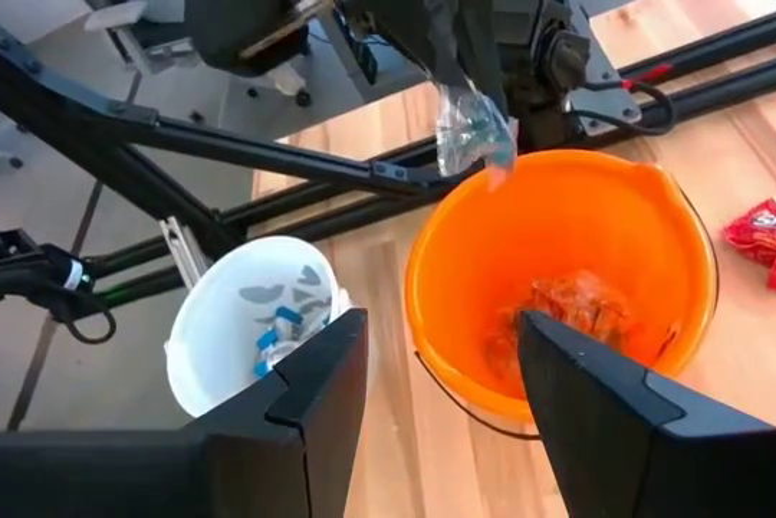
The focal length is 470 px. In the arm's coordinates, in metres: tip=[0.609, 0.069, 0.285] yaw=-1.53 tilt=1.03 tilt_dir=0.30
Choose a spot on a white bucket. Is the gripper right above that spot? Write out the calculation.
White bucket: at (275, 274)
Where the gripper would land: (582, 501)
Error right in the image ≈ -0.215 m
Error up in the image ≈ 0.178 m
Image right, in the arm's axes = (cos(yaw), sin(yaw)) = (cos(-1.53), sin(-1.53)) = (0.041, -0.999)
Image up, in the arm's axes = (-sin(yaw), cos(yaw)) = (0.999, 0.041)
Move = error right × image right + error up × image up = -0.215 × (0.041, -0.999) + 0.178 × (0.999, 0.041) = (0.169, 0.222) m
Target = tip + move = (0.609, 0.069) + (0.169, 0.222) = (0.778, 0.291) m
Distance to move = √(0.169² + 0.222²) = 0.279 m
Lined up (within 0.02 m)? 0.279 ≥ 0.02, so no
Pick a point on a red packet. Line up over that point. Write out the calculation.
Red packet: at (773, 236)
Where the gripper would land: (582, 501)
Error right in the image ≈ 0.164 m
Error up in the image ≈ 0.154 m
Image right, in the arm's axes = (cos(yaw), sin(yaw)) = (cos(-1.53), sin(-1.53)) = (0.041, -0.999)
Image up, in the arm's axes = (-sin(yaw), cos(yaw)) = (0.999, 0.041)
Move = error right × image right + error up × image up = 0.164 × (0.041, -0.999) + 0.154 × (0.999, 0.041) = (0.161, -0.158) m
Target = tip + move = (0.609, 0.069) + (0.161, -0.158) = (0.770, -0.089) m
Distance to move = √(0.161² + (-0.158)²) = 0.226 m
Lined up already (within 0.02 m)? 0.226 ≥ 0.02, so no
